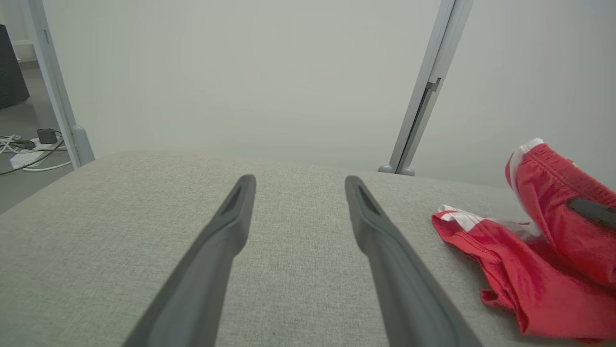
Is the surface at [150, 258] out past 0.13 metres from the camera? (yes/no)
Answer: yes
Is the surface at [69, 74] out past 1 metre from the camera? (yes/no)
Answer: no
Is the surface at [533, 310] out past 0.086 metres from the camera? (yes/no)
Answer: yes
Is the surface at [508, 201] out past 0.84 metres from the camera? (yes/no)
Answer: no
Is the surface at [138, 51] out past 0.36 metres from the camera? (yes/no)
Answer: yes
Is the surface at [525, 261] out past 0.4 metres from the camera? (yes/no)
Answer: no
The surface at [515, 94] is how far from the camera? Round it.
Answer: 0.59 metres
